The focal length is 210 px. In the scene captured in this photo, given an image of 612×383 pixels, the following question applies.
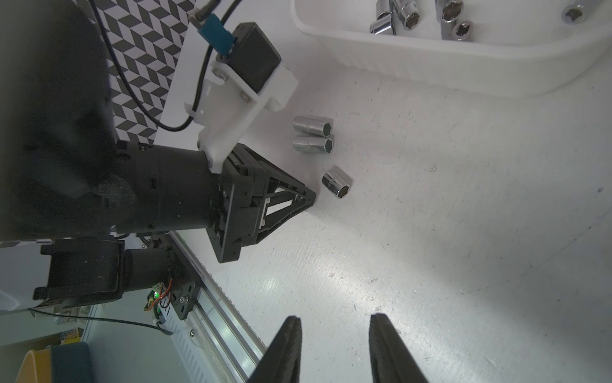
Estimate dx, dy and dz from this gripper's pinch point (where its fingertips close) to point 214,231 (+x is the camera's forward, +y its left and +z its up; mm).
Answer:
(67, 81, 27)

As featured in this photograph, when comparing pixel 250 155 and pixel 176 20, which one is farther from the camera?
pixel 176 20

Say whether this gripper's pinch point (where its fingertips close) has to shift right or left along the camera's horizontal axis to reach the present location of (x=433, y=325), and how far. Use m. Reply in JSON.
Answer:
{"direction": "right", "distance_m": 0.082}

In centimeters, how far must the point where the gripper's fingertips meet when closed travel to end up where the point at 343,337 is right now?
12.1

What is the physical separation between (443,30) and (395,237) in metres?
0.165

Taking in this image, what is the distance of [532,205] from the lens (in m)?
0.139

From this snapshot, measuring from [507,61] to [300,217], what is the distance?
190mm

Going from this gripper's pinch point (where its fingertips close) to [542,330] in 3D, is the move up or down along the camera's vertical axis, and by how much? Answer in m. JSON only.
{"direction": "down", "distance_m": 0.024}

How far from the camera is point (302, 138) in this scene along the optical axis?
23.5 centimetres

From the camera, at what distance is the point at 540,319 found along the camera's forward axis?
13.1 cm

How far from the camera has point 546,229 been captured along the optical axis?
135mm

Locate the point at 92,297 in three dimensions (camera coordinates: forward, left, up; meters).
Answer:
(0.277, 0.290, -0.121)

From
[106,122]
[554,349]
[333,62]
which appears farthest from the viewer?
[333,62]

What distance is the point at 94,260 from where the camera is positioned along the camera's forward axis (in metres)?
0.281

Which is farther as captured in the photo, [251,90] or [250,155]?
[250,155]

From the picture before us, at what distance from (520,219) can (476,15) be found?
0.151m

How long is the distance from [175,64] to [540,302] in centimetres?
71.0

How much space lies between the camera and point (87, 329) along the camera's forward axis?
20.93 inches

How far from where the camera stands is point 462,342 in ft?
0.487

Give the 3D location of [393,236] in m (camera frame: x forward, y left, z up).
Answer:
(0.183, -0.066, -0.031)

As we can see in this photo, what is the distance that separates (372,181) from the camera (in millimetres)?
199

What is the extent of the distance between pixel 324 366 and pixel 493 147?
0.723ft

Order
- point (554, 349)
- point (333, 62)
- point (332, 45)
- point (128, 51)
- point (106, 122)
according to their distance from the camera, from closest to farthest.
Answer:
point (106, 122), point (554, 349), point (332, 45), point (333, 62), point (128, 51)

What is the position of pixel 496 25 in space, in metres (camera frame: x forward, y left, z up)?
(0.163, -0.138, 0.122)

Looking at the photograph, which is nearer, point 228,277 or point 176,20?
point 228,277

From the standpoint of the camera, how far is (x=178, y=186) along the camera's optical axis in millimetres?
139
